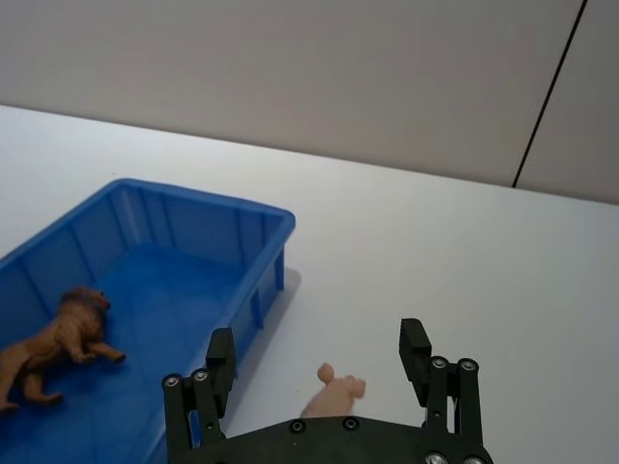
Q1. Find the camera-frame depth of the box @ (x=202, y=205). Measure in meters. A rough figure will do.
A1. roughly 0.34 meters

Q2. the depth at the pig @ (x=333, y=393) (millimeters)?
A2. roughly 232 millimeters

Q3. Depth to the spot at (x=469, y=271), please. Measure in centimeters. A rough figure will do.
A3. roughly 39 centimeters

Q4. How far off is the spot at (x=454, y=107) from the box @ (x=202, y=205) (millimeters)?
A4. roughly 333 millimeters

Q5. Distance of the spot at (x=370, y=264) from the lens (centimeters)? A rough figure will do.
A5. roughly 39 centimeters

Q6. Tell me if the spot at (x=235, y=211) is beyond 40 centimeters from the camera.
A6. no

